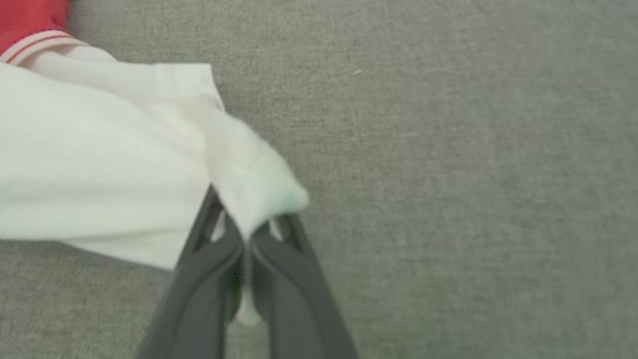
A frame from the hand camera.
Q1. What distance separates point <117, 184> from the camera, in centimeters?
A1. ~11.1cm

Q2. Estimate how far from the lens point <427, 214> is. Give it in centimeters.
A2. ~15.3cm

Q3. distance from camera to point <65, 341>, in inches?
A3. ~4.9in

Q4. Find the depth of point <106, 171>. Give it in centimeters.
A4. ~11.1cm

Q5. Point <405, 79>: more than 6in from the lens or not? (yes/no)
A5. Yes

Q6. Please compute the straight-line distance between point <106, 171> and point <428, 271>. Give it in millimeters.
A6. ~94mm

